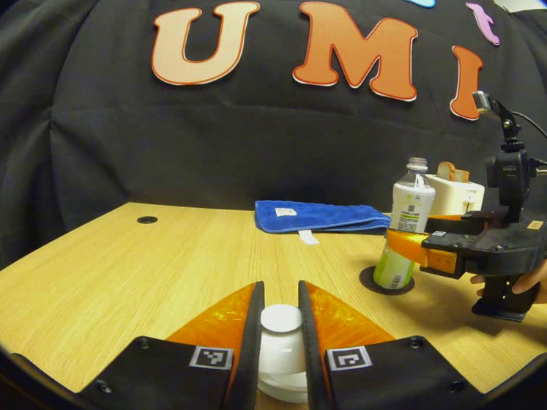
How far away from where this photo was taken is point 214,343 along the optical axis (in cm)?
8.5

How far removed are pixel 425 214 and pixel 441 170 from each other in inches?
13.95

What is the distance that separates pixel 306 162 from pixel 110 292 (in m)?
0.509

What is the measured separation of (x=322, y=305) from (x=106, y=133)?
2.242 ft

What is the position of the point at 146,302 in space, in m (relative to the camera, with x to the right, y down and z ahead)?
(-0.156, 0.140, 0.236)

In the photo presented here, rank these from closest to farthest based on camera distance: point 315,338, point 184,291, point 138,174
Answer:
point 315,338
point 184,291
point 138,174

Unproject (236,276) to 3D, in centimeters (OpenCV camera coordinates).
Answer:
(-5.6, 12.3, 33.5)

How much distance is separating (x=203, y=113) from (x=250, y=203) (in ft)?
0.966

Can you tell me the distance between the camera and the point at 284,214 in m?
0.564

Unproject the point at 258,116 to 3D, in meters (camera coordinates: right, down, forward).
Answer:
(-0.036, -0.238, 0.522)

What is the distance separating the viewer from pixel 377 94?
0.470 metres

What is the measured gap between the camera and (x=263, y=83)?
19.12 inches

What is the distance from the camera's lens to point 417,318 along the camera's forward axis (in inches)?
8.62

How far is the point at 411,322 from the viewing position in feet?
0.701

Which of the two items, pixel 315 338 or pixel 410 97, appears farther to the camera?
pixel 410 97

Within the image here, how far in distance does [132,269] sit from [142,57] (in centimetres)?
59.8

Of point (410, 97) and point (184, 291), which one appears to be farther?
point (410, 97)

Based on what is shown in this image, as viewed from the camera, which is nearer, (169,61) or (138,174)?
(169,61)

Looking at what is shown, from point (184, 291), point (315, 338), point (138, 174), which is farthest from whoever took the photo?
point (138, 174)

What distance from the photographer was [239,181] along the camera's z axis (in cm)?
59.4

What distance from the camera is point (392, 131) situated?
1.672 feet

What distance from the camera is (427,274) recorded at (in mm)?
317

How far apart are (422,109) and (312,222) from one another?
44.2cm
